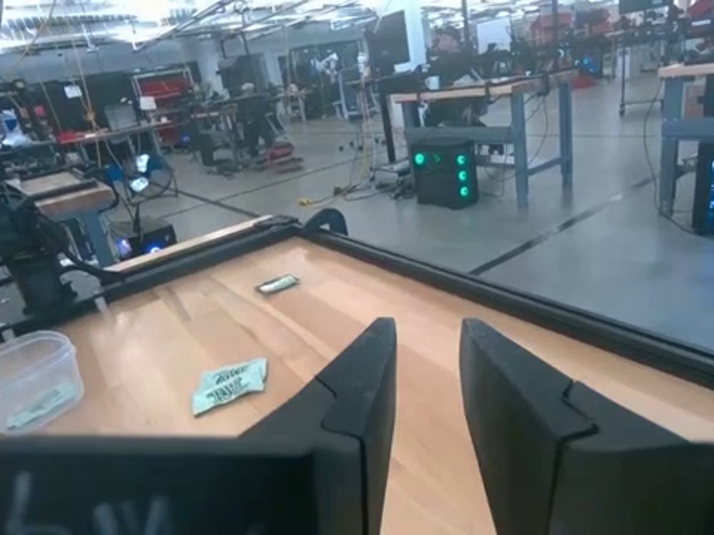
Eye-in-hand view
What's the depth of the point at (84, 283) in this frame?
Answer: ~70.7 cm
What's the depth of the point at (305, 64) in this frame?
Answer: ~466.1 cm
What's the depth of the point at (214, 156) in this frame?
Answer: ~472.2 cm
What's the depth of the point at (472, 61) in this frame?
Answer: ~313.6 cm
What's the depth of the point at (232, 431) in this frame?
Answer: ~38.6 cm
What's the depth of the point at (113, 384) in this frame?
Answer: ~48.8 cm
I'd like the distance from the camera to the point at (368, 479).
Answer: ~6.5 cm
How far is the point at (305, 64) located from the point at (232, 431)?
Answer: ~477.4 cm
